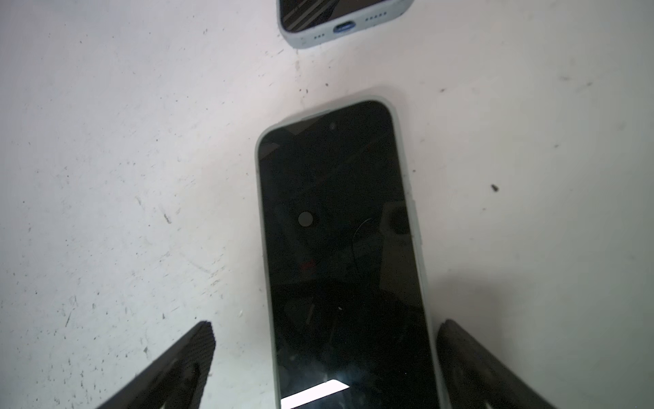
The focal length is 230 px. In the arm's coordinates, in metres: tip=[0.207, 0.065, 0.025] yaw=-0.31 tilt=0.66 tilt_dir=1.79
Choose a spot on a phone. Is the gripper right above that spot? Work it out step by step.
Phone: at (340, 248)
Going straight down, the gripper lands at: (331, 323)
Offset right in the image: about 0.005 m
Offset up in the image: about 0.031 m
Image right, in the arm's axes = (cos(yaw), sin(yaw)) = (cos(-0.31), sin(-0.31)) = (0.952, -0.305)
Image up, in the arm's axes = (-sin(yaw), cos(yaw)) = (0.305, 0.952)
Move = offset right * image right + offset up * image up = 0.005 * (0.952, -0.305) + 0.031 * (0.305, 0.952) = (0.014, 0.028) m
Target = tip + move = (0.207, 0.065) + (0.014, 0.028) = (0.221, 0.093) m
Length of the move = sqrt(0.014^2 + 0.028^2) = 0.031 m
Lined up (within 0.02 m)? 0.031 >= 0.02, so no
